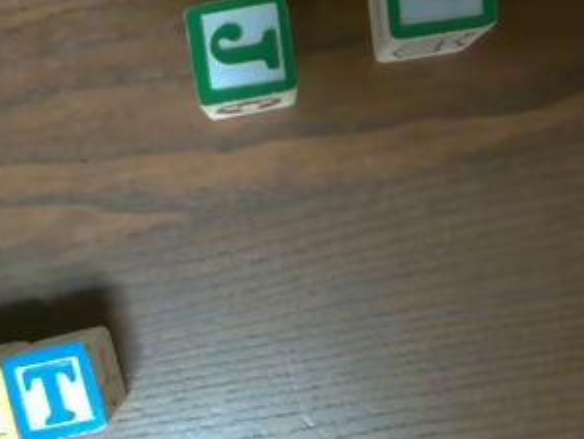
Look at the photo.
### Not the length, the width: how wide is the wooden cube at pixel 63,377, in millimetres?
37

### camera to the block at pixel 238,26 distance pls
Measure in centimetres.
18.8

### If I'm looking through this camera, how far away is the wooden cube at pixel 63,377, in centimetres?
20.7

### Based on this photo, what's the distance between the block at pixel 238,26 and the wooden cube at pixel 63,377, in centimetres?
12.2

